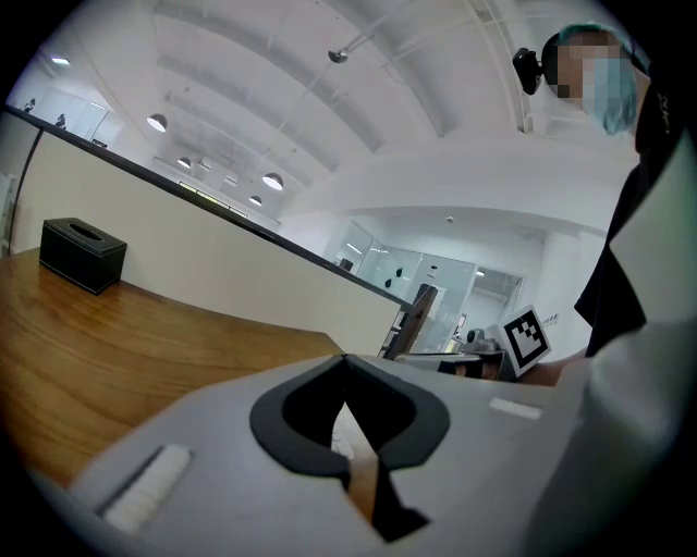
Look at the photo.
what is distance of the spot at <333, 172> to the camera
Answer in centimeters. 371.7 cm
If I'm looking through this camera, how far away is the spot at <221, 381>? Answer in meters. 0.208 m
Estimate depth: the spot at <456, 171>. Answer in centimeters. 160.1 cm
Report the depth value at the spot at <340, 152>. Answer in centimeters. 307.6 cm
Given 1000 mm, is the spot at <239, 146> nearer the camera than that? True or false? false
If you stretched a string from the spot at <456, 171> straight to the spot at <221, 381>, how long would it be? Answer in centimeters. 256.0 cm
